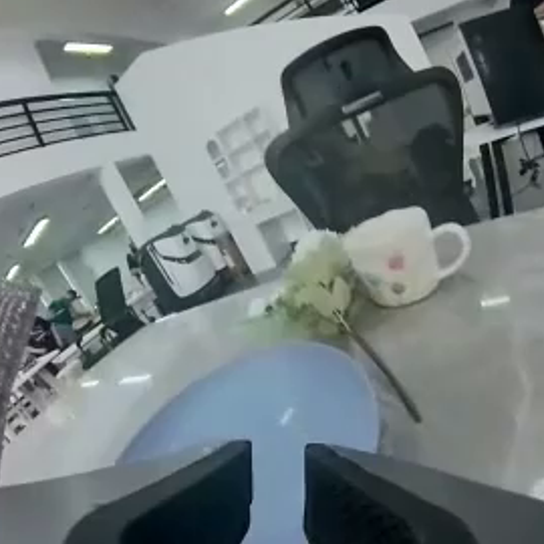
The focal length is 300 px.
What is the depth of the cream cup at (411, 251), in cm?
31.8
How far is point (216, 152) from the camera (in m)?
3.654
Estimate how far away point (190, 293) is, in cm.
354.4
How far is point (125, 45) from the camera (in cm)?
380.9
